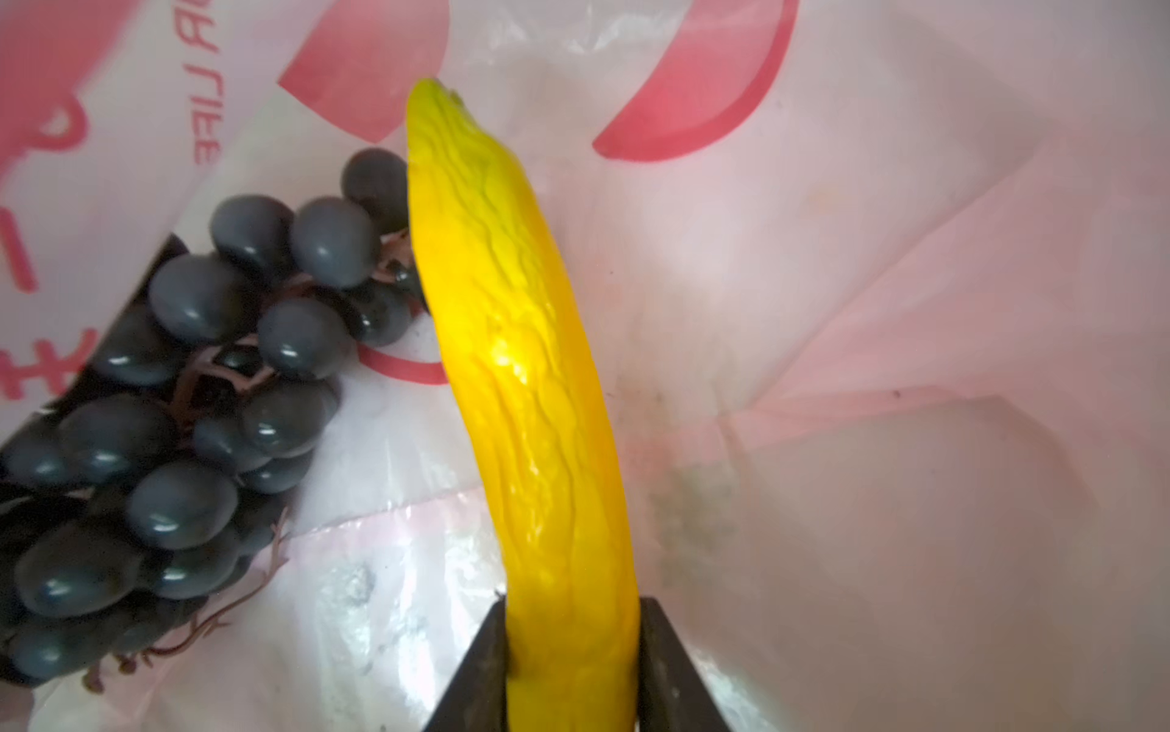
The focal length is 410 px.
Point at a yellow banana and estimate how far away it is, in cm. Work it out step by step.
Pixel: (518, 362)
Opposite edges: (463, 418), (601, 391)
Size in the image = sqrt((601 - 463)^2 + (418 - 391)^2) = 141 px
Real size ≈ 2.5 cm
Depth = focal length * real size / size in the image = 410 * 2.5 / 141 = 7.3 cm
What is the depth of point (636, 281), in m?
0.113
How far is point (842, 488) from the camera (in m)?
0.103
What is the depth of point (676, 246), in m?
0.111
